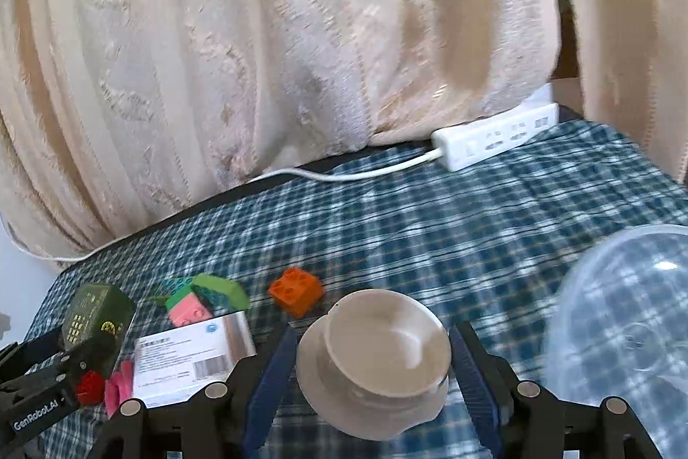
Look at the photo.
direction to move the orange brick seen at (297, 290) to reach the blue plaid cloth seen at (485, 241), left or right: right
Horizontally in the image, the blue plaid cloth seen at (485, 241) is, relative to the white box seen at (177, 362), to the right.
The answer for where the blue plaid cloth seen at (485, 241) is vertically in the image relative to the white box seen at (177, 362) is up.
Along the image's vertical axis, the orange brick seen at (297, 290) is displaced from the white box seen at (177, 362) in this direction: up.
